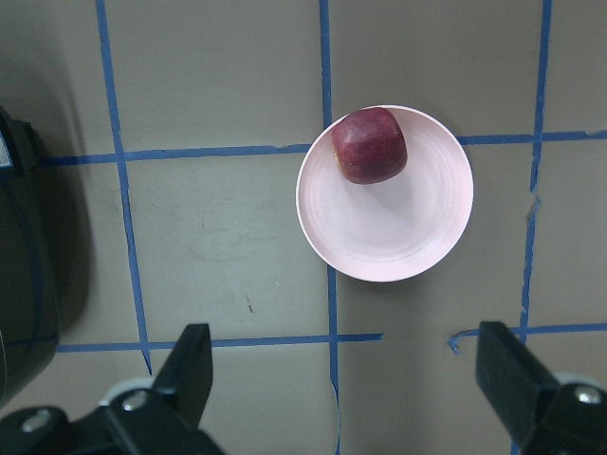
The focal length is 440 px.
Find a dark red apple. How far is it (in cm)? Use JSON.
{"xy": [370, 146], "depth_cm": 43.0}
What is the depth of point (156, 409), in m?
0.097
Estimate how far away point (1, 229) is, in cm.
42.3
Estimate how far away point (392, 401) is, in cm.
58.1
